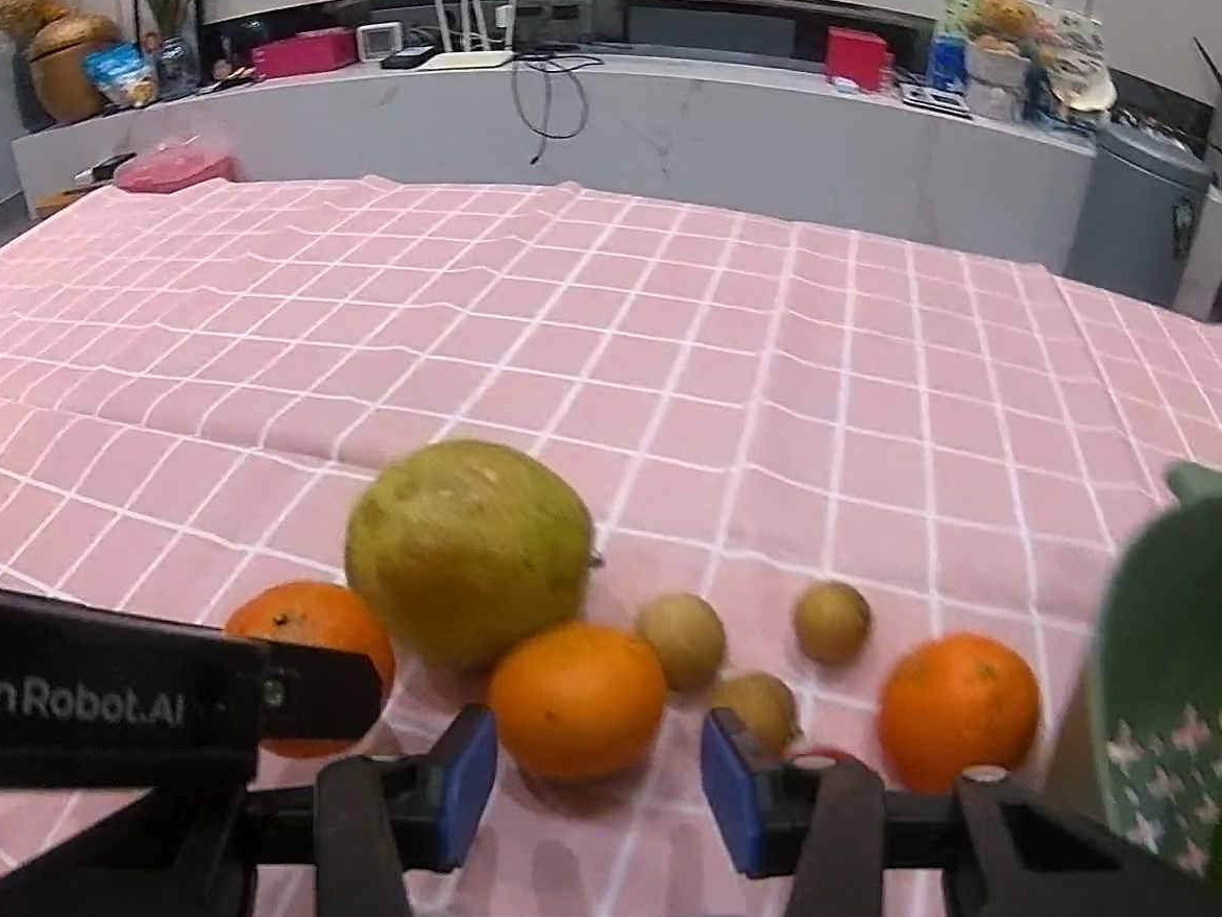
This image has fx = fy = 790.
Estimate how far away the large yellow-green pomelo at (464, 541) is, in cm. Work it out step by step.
Physical span ≈ 5.6 cm
Edges: (414, 454), (521, 639)
Span in pixels = sqrt((521 - 414)^2 + (639 - 454)^2) = 214 px
Distance = focal length * physical span / span in pixels = 790 * 5.6 / 214 = 20.7 cm
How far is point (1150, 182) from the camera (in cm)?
104.1
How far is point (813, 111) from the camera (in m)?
1.368
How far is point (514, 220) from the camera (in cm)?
48.5
